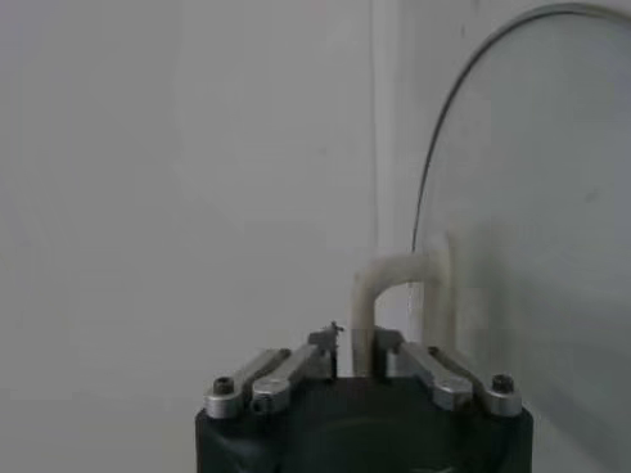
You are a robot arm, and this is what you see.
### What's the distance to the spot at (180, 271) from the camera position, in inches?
About 20.9 inches.

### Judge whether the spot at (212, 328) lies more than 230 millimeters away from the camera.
Yes.

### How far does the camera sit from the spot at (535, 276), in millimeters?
About 171 millimeters.

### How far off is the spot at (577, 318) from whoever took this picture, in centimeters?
About 14.6 centimeters.

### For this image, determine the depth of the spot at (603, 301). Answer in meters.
About 0.133 meters.

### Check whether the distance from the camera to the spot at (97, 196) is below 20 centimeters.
No.

